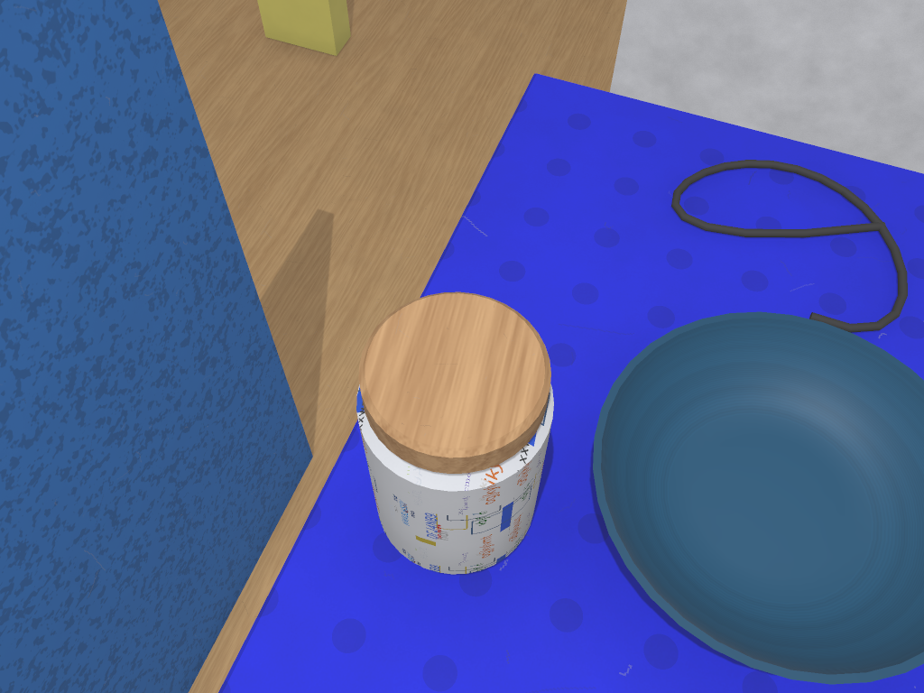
deeper of the jar seen at (455, 428) and the bowl seen at (772, 494): The bowl.
the spot at (709, 322) depth estimate: 0.35 m.
the bowl seen at (772, 494) to the jar seen at (455, 428) dist: 0.16 m.
distance between the spot at (709, 322) and the spot at (871, 660): 0.14 m.
